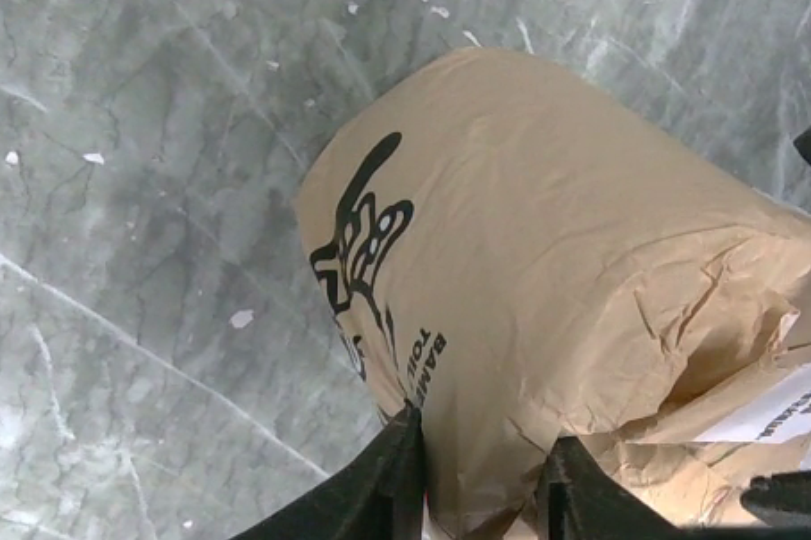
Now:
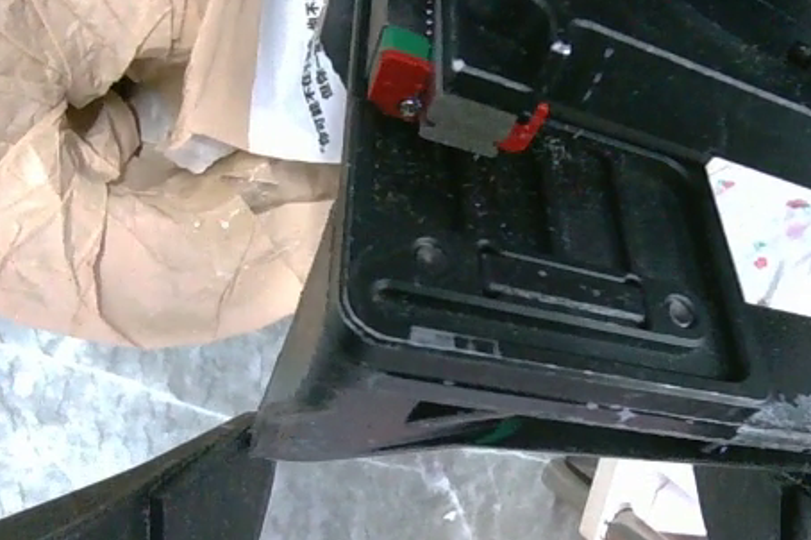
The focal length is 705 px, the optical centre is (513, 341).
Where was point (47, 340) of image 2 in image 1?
[183, 351]
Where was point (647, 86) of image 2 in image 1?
moved
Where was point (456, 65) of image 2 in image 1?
moved
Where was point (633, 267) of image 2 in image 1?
moved
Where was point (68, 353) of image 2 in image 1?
[197, 369]
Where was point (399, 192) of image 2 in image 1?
moved
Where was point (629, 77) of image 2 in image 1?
moved
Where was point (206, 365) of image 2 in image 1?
[319, 410]
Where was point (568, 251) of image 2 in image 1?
moved
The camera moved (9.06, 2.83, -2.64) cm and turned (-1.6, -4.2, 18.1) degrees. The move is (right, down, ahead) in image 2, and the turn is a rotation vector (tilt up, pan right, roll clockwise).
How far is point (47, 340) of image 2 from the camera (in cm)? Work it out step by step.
Match in image 1: (183, 351)
Lens distortion: small
With the camera's turn undone = (183, 351) rotated by (1.6, 4.2, -18.1) degrees = (259, 422)
Shift in x = 259 - 47 = 212 px
Pixels from centre = 259 - 513 = -254 px
Depth = (focal length × move right - pixels from centre × move ahead) / shift = (705 × 9.06 - (-254) × (-2.64)) / 212 = (6387.3 - 670.56) / 212 = 5716.74 / 212 = 27.0 cm
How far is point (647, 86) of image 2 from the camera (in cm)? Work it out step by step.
Match in image 1: it moved, so can't triangulate
Depth ≈ 8.0 cm
